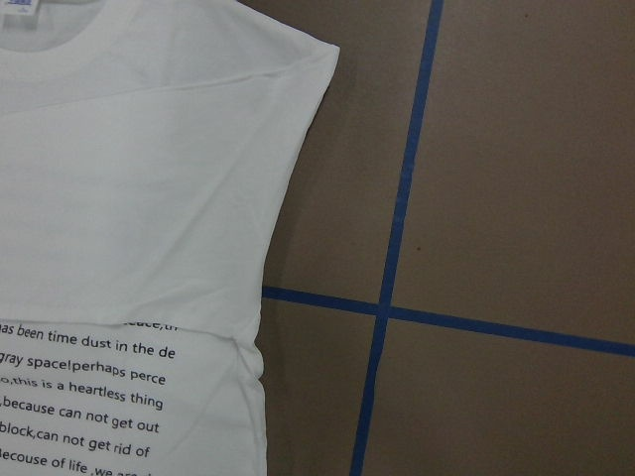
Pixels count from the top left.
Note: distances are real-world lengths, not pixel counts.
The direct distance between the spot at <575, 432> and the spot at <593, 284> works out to 12.6 centimetres.
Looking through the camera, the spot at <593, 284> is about 38.3 centimetres away.
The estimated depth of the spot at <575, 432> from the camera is 38.3 centimetres.
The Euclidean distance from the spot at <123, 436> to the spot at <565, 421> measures 37.1 centimetres.
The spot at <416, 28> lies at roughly 38.6 centimetres from the camera.
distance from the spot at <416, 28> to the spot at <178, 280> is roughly 29.1 centimetres
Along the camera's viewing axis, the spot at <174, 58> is 39.1 centimetres out.
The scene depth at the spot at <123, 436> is 38.6 centimetres.
